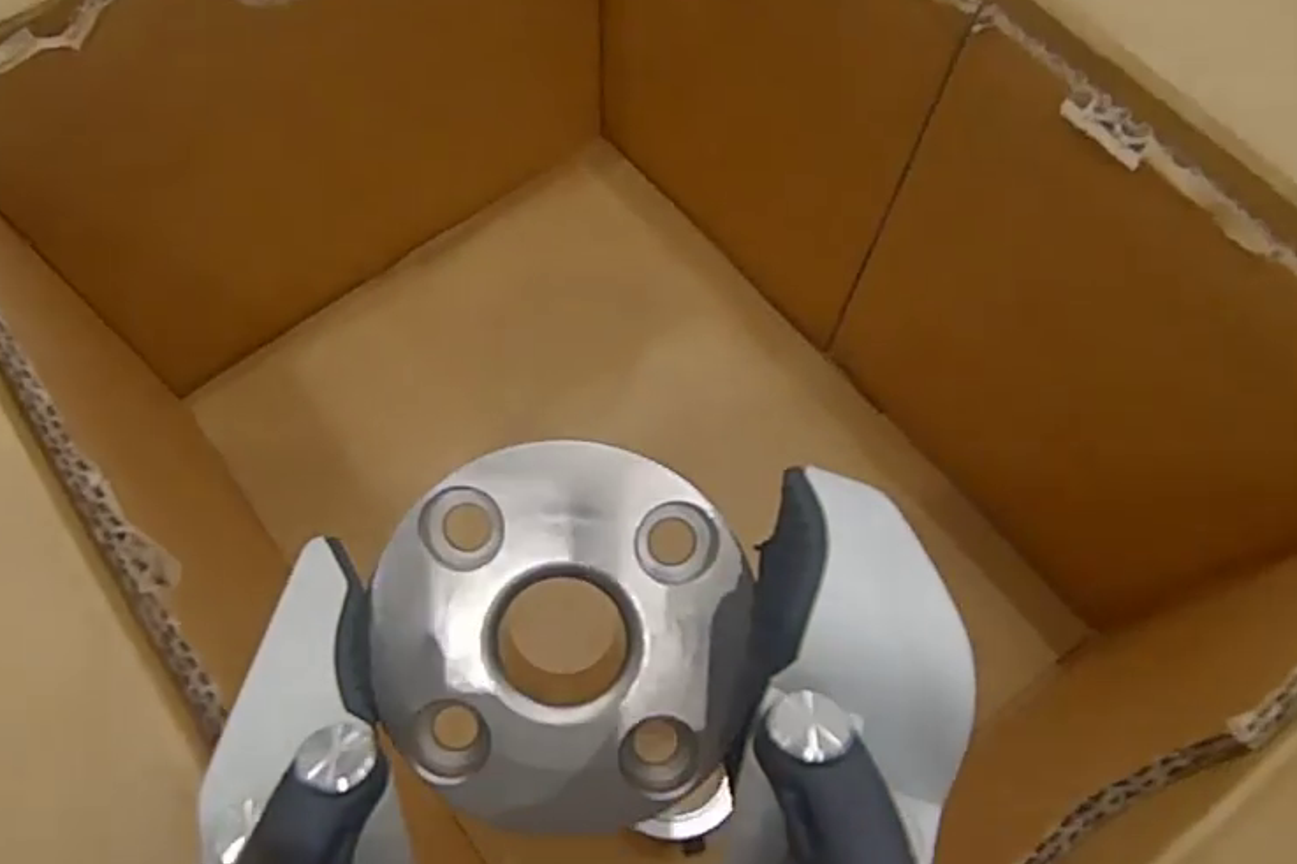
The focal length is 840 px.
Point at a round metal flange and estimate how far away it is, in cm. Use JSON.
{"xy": [476, 692], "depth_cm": 11.3}
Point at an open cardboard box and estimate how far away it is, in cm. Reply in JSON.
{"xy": [724, 145], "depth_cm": 30.7}
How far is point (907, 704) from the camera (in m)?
0.09
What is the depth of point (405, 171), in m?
0.30
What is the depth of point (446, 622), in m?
0.11
